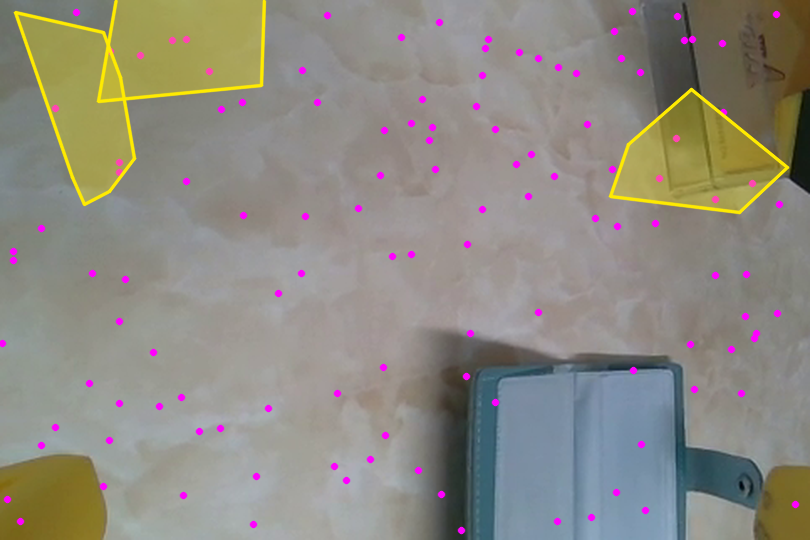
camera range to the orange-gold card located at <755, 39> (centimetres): 30.0
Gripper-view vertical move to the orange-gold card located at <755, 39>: up
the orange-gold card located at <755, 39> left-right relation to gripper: right
